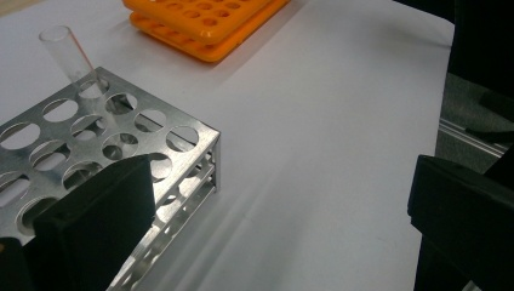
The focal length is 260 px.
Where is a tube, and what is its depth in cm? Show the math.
Location: (57, 39)
Edges: (62, 70), (85, 54)
Span in the image = √((85 − 62)² + (70 − 54)²) = 28 px
True span ≈ 1.5 cm
Depth = focal length × true span / span in the image = 260 × 1.5 / 28 = 13.9 cm
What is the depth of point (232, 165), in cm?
23.2
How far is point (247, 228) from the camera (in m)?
0.203
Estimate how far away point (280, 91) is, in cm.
29.4
